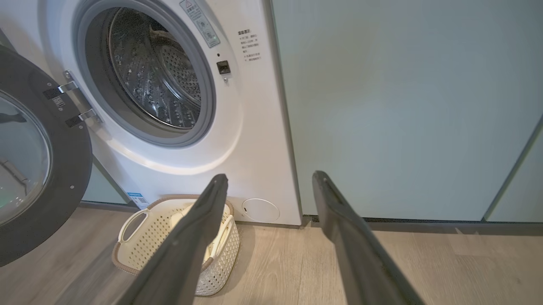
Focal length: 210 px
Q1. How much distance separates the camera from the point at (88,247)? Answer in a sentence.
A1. The distance between the camera and the point at (88,247) comes out to 29.0 inches.

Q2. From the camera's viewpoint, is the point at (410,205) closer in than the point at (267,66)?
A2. nope

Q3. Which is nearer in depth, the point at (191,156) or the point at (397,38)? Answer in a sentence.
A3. Of the point at (191,156) and the point at (397,38), the shallower in depth is the point at (397,38).

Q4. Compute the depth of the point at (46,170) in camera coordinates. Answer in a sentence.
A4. The camera sees the point at (46,170) at a depth of 17.2 inches.

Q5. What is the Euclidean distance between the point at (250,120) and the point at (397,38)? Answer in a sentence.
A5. In the real scene, the point at (250,120) and the point at (397,38) are separated by 10.8 inches, point to point.

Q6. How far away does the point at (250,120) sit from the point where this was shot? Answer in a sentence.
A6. The z-distance from the camera to the point at (250,120) is 16.4 inches.

